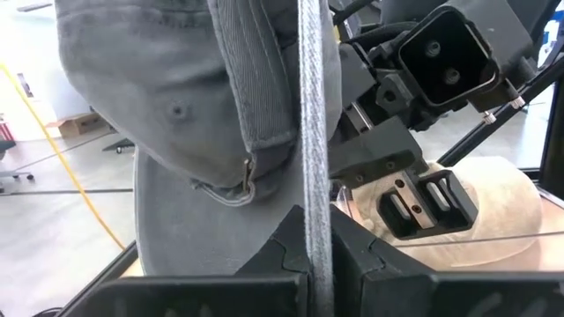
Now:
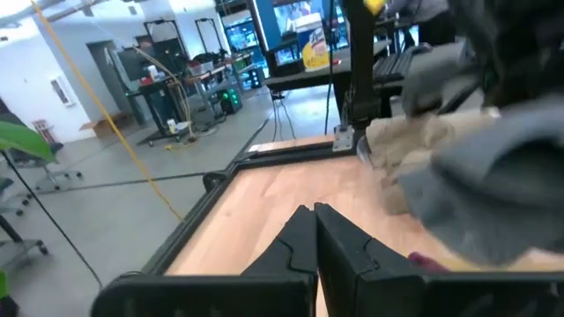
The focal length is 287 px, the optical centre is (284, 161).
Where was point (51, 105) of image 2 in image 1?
[12, 98]
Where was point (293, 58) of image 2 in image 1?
hidden
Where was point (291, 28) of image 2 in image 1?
hidden
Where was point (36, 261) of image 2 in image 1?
out of view
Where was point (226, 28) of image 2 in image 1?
hidden
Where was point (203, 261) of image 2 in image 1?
out of view
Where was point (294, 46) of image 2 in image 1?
hidden
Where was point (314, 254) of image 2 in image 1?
on the gripper
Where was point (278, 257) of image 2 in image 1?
on the gripper
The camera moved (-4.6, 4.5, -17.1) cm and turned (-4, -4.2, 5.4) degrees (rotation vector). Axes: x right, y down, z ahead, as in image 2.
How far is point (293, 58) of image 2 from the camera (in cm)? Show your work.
Same point in image 1: hidden, so can't triangulate
Depth by eye ≈ 133.2 cm
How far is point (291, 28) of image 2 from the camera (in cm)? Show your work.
Same point in image 1: hidden, so can't triangulate
Depth by eye ≈ 127.2 cm
